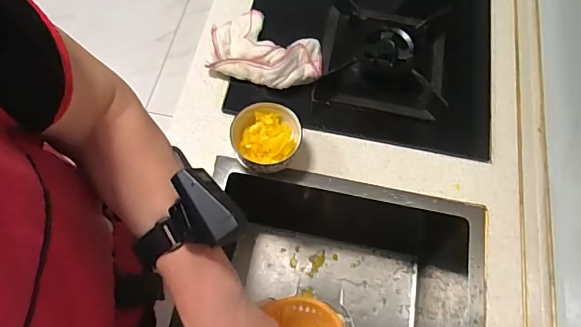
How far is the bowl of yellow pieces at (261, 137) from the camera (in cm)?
68.1
